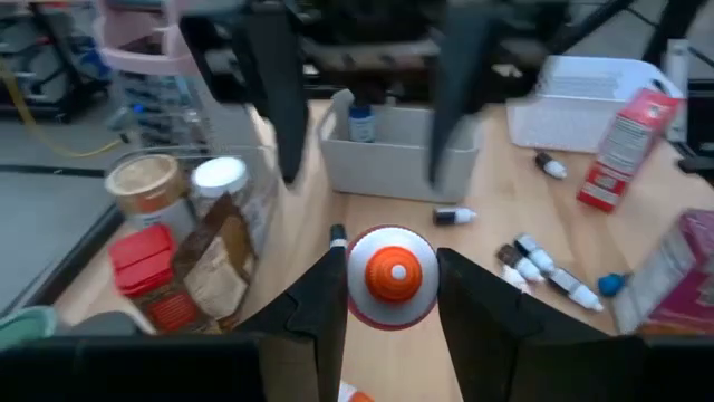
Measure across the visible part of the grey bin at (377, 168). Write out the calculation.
Real size ≈ 18.9 cm
Opposite edges: (318, 136), (472, 167)
Size in the image = √((472 − 318)² + (167 − 136)²) = 157 px
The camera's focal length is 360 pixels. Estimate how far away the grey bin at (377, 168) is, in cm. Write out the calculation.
Distance from the camera = focal length × real size / size in the image = 360 × 18.9 / 157 = 43.3 cm
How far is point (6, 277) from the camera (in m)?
1.457
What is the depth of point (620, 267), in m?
0.360
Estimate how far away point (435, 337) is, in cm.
31.4
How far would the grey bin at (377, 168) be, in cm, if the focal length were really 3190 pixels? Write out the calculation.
Distance from the camera = focal length × real size / size in the image = 3190 × 18.9 / 157 = 384.0 cm
